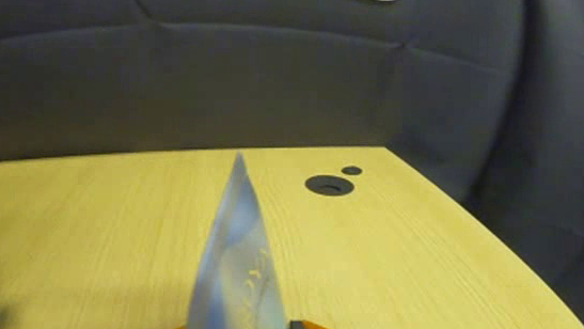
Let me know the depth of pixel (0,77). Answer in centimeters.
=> Approx. 30.8 centimeters
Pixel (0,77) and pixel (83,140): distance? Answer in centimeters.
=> Approx. 16.4 centimeters
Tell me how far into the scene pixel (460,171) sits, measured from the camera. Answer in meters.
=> Approx. 0.586 meters
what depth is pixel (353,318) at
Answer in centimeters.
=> Approx. 20.1 centimeters
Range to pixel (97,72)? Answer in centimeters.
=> Approx. 35.4 centimeters
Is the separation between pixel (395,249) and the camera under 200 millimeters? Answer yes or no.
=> No
